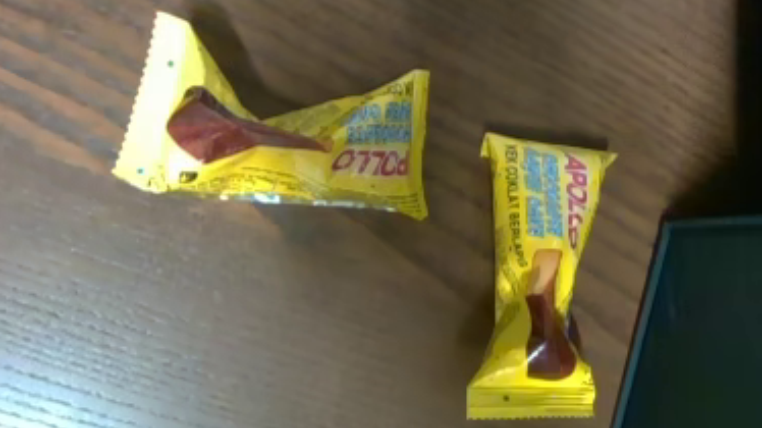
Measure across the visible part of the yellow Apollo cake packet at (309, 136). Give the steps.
Real size ≈ 9.5 cm
Edges: (136, 97), (420, 161)
Apparent size = √((420 - 136)² + (161 - 97)²) = 291 px
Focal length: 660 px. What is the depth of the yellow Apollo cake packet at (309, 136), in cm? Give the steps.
Depth = focal length · real size / apparent size = 660 · 9.5 / 291 = 21.5 cm
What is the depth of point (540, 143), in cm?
25.7
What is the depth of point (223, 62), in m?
0.23
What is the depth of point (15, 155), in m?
0.22
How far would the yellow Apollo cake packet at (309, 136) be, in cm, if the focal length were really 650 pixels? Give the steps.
Depth = focal length · real size / apparent size = 650 · 9.5 / 291 = 21.2 cm
